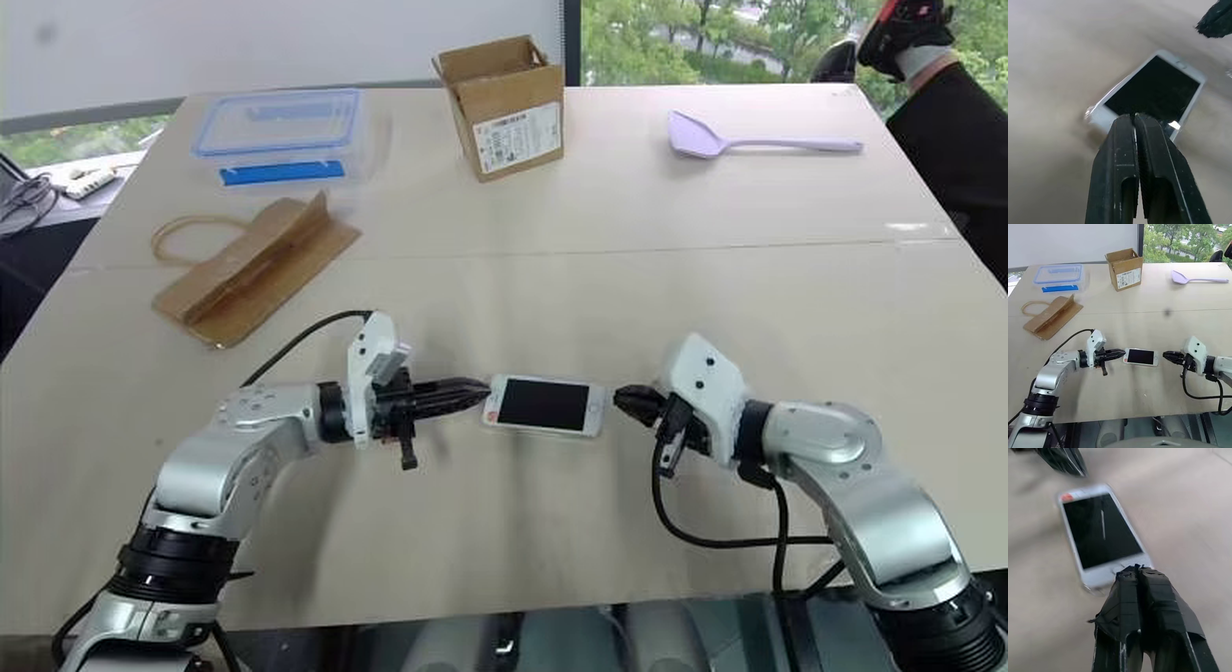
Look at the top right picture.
### Distance from camera: which is greater, the surface at (1110,117) or the surface at (1096,161)?
surface at (1110,117)

### Between the surface at (1159,161) and the surface at (1197,93), what's closest to the camera?
surface at (1159,161)

### Quick one: the surface at (1192,67) nearer the lens than the surface at (1209,123)? Yes or no?
No.

### I need the actual distance from the surface at (1159,161) to the surface at (1192,67), not the on-screen one. Give it in cm. Number only.
16.3

### i need the depth for the surface at (1098,153)
Give it in cm. Number only.
7.0

### How far apart are the surface at (1096,161) and the surface at (1098,153) in real space, point to point? Give it in cm. Number only.
0.4

